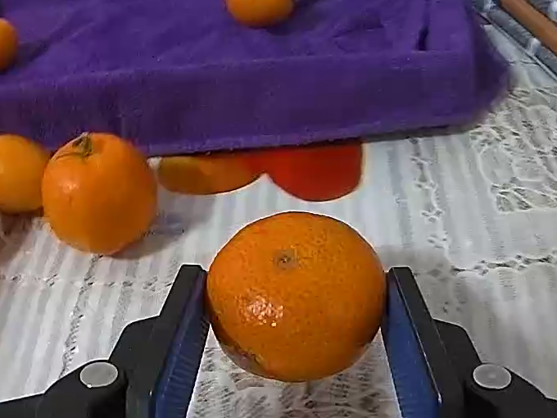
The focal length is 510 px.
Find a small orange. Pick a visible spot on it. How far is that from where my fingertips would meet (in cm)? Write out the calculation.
Where the fingertips would meet: at (300, 291), depth ≈ 12.9 cm
Small orange: at (296, 287), depth ≈ 10.0 cm
Ahead = object depth - fingertip depth = 10.0 - 12.9 = -2.9 cm
Right of the fingertips ≈ -0.1 cm
Down from the fingertips ≈ -0.9 cm
Distance = √(ahead² + right² + down²) = √((-2.9)² + (-0.1)² + (-0.9)²) = 3.0 cm
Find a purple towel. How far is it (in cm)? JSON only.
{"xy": [133, 46], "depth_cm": 26.6}
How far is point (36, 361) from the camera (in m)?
0.139
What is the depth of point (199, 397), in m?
0.130
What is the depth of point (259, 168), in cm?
19.8
